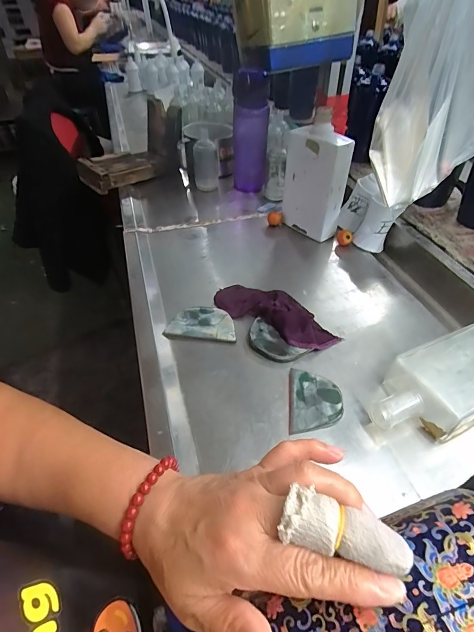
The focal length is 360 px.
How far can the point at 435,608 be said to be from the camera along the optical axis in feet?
0.563

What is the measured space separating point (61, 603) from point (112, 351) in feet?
3.632

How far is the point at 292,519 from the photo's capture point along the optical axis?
0.180 metres

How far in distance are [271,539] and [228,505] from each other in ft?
0.094

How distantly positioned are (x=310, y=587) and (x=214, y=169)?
0.793 m

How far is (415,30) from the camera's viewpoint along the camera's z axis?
371 millimetres

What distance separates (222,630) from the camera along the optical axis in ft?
0.569

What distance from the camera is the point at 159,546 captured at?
20.5cm

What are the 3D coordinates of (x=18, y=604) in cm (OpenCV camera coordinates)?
(-11.3, 14.9, 18.4)

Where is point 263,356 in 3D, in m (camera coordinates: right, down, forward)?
(0.033, 0.052, 0.454)

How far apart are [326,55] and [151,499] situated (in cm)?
63.1

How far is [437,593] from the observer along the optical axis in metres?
0.174

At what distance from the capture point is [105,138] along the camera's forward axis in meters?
1.793

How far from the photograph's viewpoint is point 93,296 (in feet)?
4.811

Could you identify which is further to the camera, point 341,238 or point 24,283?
point 24,283

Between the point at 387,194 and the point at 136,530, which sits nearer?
the point at 136,530

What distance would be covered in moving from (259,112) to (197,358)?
55.5 cm

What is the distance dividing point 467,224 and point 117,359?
3.509ft

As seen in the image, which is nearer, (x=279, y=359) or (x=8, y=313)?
(x=279, y=359)

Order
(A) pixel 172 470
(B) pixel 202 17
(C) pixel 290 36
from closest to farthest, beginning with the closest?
(A) pixel 172 470 → (C) pixel 290 36 → (B) pixel 202 17

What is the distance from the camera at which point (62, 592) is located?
0.685 ft

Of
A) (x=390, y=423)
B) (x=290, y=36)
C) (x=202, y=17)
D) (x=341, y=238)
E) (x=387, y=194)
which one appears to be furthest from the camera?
(x=202, y=17)

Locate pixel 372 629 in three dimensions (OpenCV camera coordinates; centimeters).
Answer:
(6.6, 15.2, 17.2)
